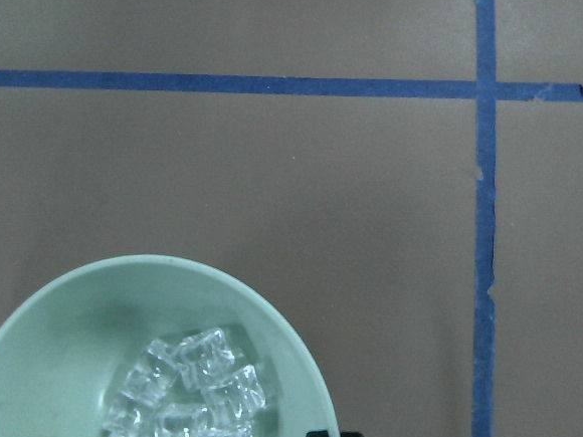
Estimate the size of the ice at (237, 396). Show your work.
True span ~ 2.7 cm
Edge pixels: (208, 408), (261, 387)
Span in the image = sqrt((261 - 208)**2 + (408 - 387)**2) = 57 px
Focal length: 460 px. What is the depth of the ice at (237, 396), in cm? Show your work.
Depth = focal length * true span / span in the image = 460 * 2.7 / 57 = 21.8 cm
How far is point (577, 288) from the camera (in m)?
0.226
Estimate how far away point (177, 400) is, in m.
0.218
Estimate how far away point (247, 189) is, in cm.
24.4
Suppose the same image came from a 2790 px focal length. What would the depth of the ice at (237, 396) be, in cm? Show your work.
Depth = focal length * true span / span in the image = 2790 * 2.7 / 57 = 132.2 cm
